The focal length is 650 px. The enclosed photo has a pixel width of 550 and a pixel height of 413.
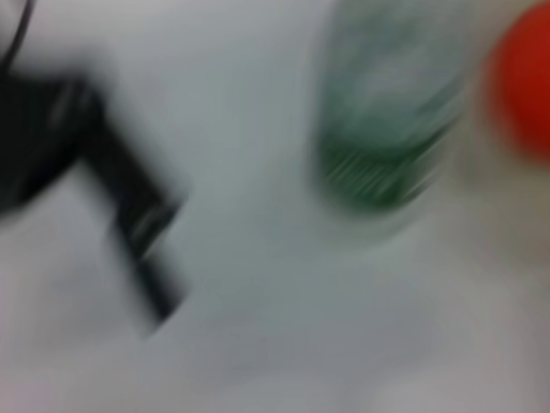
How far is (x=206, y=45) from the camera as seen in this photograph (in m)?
0.435

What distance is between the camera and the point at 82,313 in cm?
33.9

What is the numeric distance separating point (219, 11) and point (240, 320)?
22.7 cm

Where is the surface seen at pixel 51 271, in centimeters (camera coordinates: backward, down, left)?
(-35.1, 3.5, 12.0)

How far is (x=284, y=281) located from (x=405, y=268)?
0.214ft

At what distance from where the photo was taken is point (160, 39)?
0.438m

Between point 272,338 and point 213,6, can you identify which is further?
point 213,6

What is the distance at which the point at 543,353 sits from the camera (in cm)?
32.6

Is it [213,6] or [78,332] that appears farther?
[213,6]

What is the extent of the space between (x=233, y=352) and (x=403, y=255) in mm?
105

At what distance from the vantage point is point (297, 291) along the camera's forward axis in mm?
344

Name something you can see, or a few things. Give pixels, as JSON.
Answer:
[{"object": "bottle", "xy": [386, 136]}]

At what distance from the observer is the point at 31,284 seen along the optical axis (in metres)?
0.348

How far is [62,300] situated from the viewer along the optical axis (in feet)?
1.125

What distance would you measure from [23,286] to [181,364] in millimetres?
97

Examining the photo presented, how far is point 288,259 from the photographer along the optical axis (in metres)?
0.353

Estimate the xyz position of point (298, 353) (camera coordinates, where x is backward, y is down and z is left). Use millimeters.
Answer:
(-327, 73, -12)
